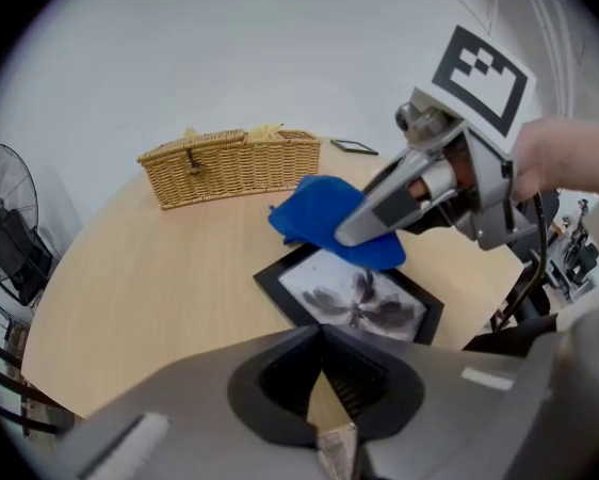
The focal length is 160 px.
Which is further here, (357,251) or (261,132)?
(261,132)

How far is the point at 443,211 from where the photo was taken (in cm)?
11.9

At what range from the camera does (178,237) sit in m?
0.20

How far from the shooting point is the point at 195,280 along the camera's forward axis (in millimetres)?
152

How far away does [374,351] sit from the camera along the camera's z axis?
0.209 ft

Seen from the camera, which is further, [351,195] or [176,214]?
[176,214]

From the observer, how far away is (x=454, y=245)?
0.20m

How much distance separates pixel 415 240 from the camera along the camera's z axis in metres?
0.21

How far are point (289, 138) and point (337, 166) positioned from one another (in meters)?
0.16

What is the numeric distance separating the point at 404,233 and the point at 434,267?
0.230 ft

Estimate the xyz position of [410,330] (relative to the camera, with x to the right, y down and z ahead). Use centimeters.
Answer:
(9.6, 7.8, 10.8)

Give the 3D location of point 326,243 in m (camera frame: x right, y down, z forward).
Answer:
(0.026, 0.003, 0.151)

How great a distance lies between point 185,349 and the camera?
0.10 m

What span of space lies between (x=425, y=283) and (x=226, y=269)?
0.23 meters

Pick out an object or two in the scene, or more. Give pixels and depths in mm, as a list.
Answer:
- cloth [322, 218]: 145 mm

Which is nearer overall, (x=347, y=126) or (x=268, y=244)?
(x=268, y=244)

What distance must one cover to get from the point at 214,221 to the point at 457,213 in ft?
0.93

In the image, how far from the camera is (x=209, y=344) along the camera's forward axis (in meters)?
0.11
